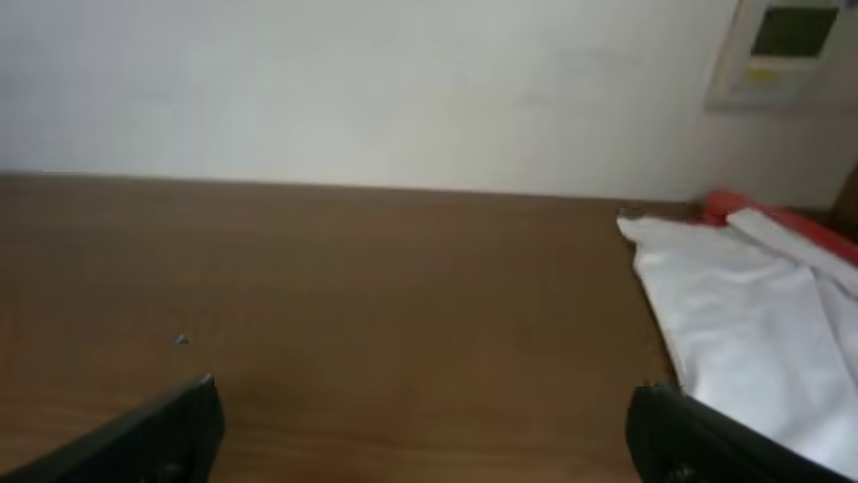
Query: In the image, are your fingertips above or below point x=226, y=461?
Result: The fingertips appear above point x=226, y=461 in the image.
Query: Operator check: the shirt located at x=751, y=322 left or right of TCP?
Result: Right, no doubt.
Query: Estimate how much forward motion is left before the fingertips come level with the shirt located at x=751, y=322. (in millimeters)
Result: Around 240 millimetres forward.
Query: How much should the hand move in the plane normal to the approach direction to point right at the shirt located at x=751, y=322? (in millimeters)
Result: Move the gripper 281 millimetres right and 148 millimetres down.
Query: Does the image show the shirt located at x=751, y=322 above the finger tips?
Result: Yes.
